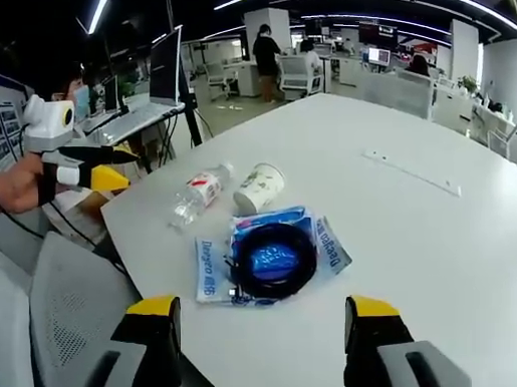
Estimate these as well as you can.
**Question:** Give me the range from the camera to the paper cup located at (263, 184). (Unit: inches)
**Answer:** 14 in

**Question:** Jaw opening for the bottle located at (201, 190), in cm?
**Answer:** 6 cm

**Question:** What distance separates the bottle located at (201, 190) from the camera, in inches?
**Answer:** 15 in

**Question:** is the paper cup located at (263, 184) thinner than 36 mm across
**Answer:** no

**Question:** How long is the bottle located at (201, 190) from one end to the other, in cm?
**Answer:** 17 cm

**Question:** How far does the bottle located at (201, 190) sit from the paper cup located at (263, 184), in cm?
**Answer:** 11 cm

